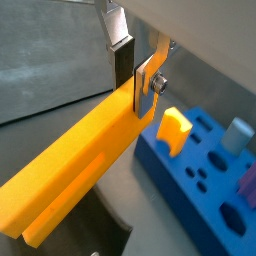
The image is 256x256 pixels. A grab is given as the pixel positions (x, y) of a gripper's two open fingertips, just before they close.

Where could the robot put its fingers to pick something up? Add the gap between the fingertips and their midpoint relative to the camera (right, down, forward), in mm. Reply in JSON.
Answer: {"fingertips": [[155, 119], [190, 151]], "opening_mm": 83, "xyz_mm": [93, 10, 308]}

